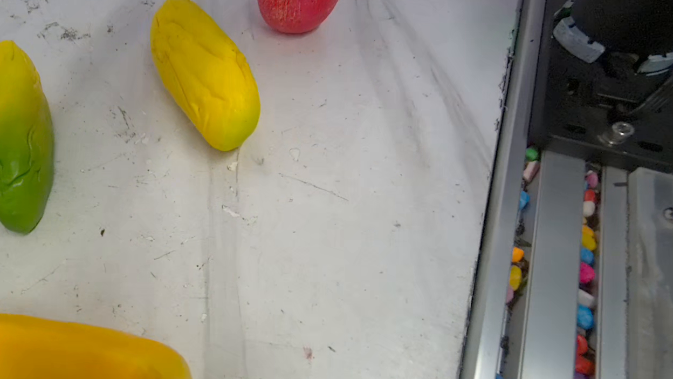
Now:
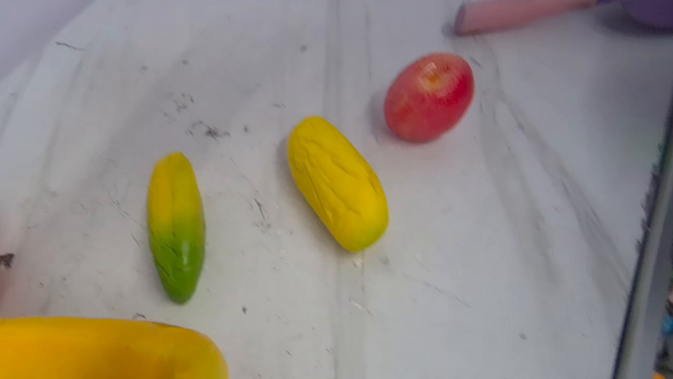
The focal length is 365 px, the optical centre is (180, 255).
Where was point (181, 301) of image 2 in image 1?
[24, 231]
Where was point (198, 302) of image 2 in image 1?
[46, 229]
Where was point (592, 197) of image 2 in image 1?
[457, 82]
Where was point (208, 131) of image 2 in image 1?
[65, 33]
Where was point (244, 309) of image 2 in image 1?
[102, 232]
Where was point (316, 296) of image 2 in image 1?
[186, 208]
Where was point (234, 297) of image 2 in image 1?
[90, 219]
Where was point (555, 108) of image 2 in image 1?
out of view
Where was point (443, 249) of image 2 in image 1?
[320, 144]
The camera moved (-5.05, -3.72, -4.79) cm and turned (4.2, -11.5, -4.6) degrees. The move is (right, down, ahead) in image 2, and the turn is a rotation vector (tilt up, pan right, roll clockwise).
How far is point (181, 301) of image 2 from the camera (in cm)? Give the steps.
Same point in image 1: (24, 231)
Lens distortion: small
With the camera's turn undone = (24, 231) rotated by (-4.2, 11.5, 4.6) degrees = (106, 250)
Disparity in x = 106 - 181 = -75 px
Pixels from centre = 106 - 180 = -74 px
Depth = (focal length × move right - pixels from centre × move ahead) / disparity = (365 × (-5.05) - (-74) × (-4.79)) / (-75) = (-1843.25 - 354.46) / (-75) = -2197.71 / (-75) = 29.3 cm
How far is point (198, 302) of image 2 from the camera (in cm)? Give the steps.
Same point in image 1: (46, 229)
Lens distortion: small
With the camera's turn undone = (46, 229) rotated by (-4.2, 11.5, 4.6) degrees = (126, 249)
Disparity in x = 126 - 198 = -72 px
Pixels from centre = 126 - 180 = -54 px
Depth = (focal length × move right - pixels from centre × move ahead) / disparity = (365 × (-5.05) - (-54) × (-4.79)) / (-72) = (-1843.25 - 258.66) / (-72) = -2101.91 / (-72) = 29.2 cm
